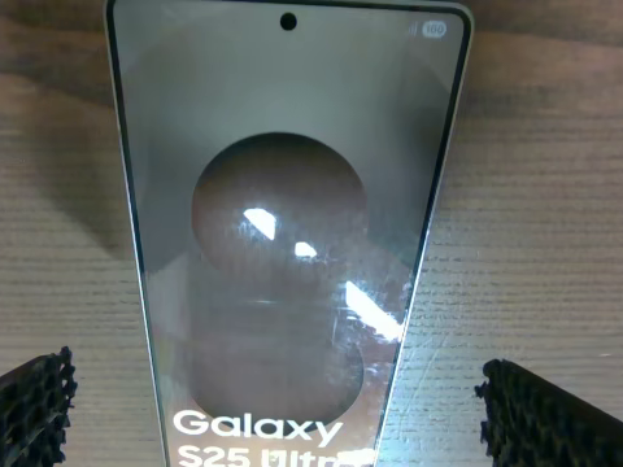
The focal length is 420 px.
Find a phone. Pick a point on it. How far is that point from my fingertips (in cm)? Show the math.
Where the fingertips would meet: pixel (283, 383), depth: about 9.5 cm
Phone: pixel (286, 97), depth: about 9.7 cm
Forward = object depth - fingertip depth = 9.7 - 9.5 = 0.2 cm
Right of the fingertips: about 0.1 cm
Down from the fingertips: about -6.5 cm
Straight-line distance = sqrt(forward^2 + right^2 + down^2) = sqrt(0.2^2 + 0.1^2 + (-6.5)^2) = 6.5 cm
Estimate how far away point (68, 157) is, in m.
0.109
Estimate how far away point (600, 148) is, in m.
0.111
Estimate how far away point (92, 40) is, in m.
0.097
